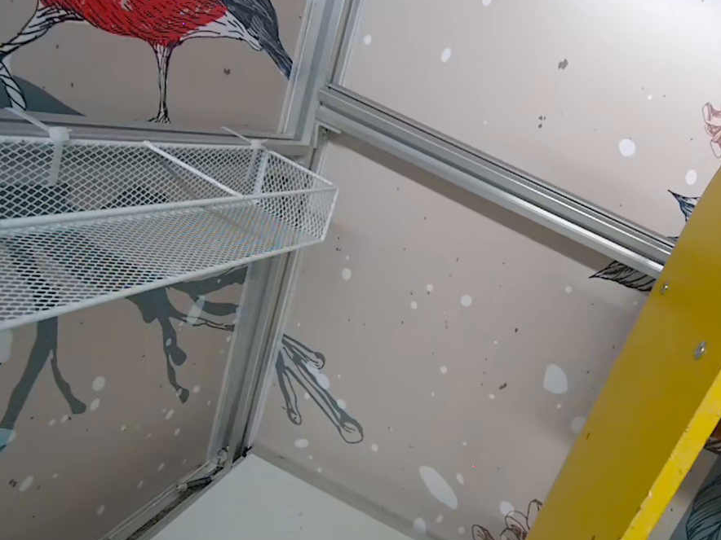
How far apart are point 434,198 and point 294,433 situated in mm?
350

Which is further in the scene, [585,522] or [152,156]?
[152,156]

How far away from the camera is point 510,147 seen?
573mm

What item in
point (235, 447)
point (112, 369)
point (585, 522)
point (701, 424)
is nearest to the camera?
point (701, 424)

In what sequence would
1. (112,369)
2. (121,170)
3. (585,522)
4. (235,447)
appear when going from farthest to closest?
(235,447)
(112,369)
(121,170)
(585,522)

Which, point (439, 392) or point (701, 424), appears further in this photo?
point (439, 392)

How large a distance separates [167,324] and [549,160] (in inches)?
16.29

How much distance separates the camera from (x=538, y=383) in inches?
23.87

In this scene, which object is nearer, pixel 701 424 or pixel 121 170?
pixel 701 424

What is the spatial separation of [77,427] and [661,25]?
2.083 ft

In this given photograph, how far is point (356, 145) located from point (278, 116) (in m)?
0.08

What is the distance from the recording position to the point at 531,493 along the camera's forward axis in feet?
2.07

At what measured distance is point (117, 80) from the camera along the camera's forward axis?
448mm

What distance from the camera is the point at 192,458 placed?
0.73 meters

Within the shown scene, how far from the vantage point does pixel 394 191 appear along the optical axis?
0.64m

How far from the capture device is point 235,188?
0.52 m

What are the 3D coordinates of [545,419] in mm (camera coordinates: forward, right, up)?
(610, 220, -165)

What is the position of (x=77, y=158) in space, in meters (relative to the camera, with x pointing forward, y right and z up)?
(0.384, -0.161, 0.059)

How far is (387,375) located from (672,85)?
17.08 inches

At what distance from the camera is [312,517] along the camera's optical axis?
647mm

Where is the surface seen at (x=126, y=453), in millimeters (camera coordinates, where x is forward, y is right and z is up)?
(611, -230, -179)

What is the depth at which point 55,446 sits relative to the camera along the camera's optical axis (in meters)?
0.52

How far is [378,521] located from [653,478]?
0.47 metres
